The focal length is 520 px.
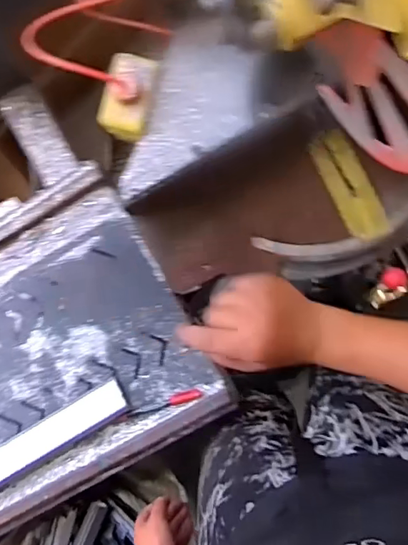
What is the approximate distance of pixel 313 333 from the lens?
0.466 meters

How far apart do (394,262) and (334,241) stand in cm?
74.6

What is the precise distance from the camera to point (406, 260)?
4.641 feet

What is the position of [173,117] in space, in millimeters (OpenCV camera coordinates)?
(-43, -214, 736)

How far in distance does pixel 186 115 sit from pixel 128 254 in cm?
20.9

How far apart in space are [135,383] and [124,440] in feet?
0.286

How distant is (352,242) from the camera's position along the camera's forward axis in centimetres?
73.4

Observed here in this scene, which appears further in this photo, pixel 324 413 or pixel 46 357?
pixel 46 357

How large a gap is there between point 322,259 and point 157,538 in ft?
1.406

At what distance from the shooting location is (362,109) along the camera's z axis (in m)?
0.492

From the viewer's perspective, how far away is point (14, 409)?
0.777 meters

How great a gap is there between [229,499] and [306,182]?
0.411 m

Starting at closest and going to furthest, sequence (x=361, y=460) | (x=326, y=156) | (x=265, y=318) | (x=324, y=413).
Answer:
(x=265, y=318) < (x=361, y=460) < (x=324, y=413) < (x=326, y=156)

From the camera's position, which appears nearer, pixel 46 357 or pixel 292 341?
pixel 292 341

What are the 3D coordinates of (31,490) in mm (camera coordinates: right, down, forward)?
(-264, 333, 778)

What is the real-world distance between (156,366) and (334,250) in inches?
11.84

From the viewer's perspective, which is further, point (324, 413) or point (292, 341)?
point (324, 413)

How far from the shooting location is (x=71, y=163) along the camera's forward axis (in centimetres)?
77.7

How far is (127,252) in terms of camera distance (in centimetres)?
75.7

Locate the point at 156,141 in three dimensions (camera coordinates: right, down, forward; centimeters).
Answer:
(-6.7, -18.1, 73.6)

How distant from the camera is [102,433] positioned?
0.769 m

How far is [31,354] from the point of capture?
764mm

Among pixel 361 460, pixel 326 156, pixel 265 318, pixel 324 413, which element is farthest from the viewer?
pixel 326 156
